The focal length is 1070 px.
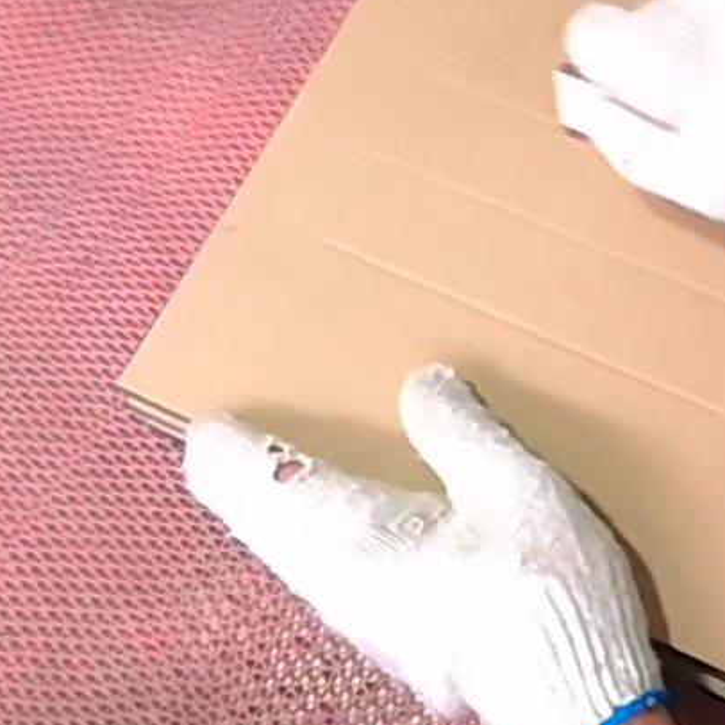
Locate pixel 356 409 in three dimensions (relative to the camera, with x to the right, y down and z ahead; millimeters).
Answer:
(-1, 18, 387)

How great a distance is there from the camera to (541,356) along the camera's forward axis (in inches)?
14.92

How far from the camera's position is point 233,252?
422mm

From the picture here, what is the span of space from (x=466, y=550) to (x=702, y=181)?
0.476 feet

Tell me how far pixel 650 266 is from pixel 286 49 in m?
0.212

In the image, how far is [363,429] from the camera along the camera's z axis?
1.256 feet

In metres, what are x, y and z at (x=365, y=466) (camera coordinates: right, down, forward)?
(0.002, 0.037, 0.377)

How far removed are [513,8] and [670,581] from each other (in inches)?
9.12

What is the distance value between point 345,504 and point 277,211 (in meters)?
0.130

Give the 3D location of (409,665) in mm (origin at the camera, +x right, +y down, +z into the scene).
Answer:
(15, 98, 342)

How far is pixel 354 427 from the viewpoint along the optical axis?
38.4 cm

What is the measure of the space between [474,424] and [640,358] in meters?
0.068

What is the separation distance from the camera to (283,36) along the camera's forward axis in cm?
51.1

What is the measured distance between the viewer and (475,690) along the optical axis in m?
0.325

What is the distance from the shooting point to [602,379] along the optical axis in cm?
37.1

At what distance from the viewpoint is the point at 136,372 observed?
0.410m

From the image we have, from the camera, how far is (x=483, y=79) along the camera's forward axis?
42.3cm
